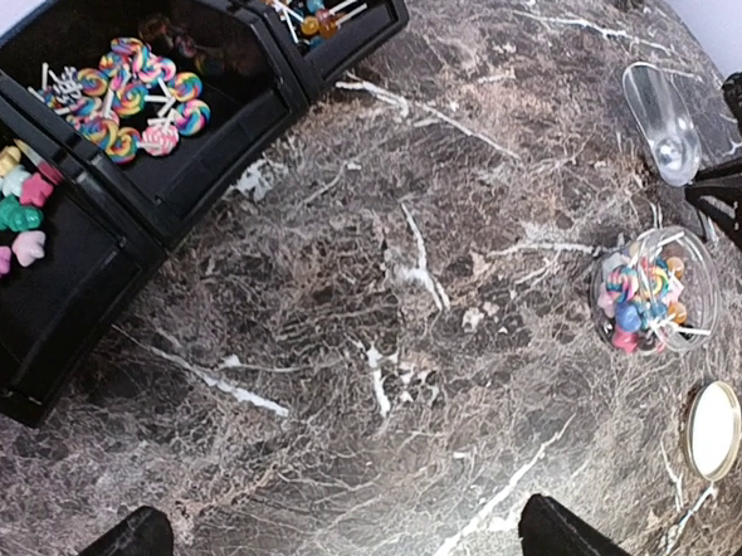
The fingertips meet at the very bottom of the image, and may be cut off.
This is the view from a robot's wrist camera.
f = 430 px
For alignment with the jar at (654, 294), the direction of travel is right.
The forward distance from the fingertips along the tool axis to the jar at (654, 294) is 6 inches.
